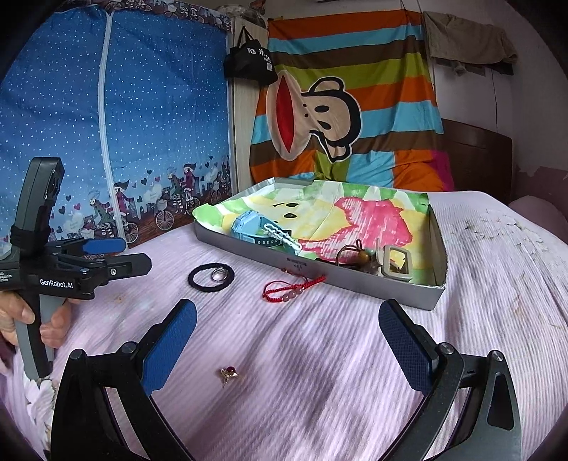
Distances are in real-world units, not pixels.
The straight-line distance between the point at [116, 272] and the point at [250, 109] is 1485 mm.
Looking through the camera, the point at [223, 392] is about 126 mm away.
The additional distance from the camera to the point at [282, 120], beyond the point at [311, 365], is 1150 mm.
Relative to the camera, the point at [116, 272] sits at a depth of 127 mm.
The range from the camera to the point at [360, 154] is 1208 mm.
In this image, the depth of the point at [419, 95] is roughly 1003 mm.
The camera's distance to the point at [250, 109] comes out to 1292 mm.
